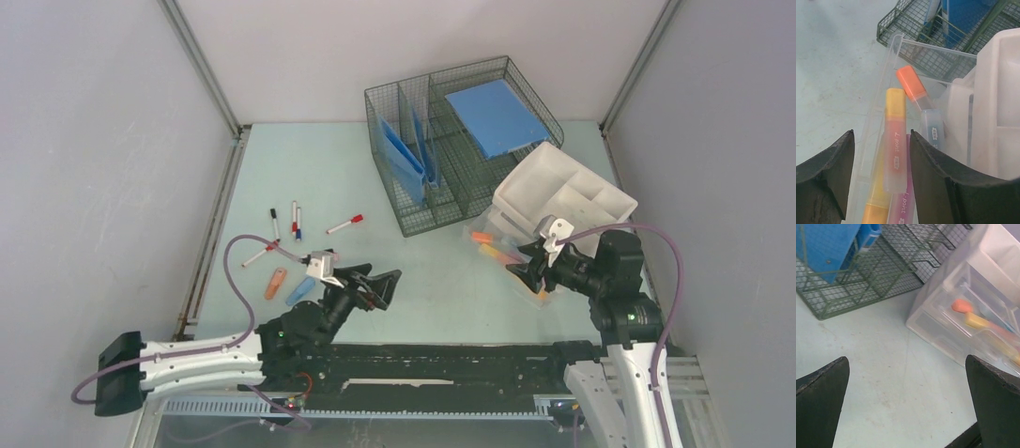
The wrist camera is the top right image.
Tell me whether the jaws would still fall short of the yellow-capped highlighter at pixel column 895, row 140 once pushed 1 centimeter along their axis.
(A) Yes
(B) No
A
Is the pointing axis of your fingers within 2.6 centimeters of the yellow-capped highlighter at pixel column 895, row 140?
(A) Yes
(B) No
B
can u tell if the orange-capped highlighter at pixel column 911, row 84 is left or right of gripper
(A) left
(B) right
B
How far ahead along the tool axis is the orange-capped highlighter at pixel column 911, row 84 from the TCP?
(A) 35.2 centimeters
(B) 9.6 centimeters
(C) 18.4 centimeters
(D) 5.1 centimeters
B
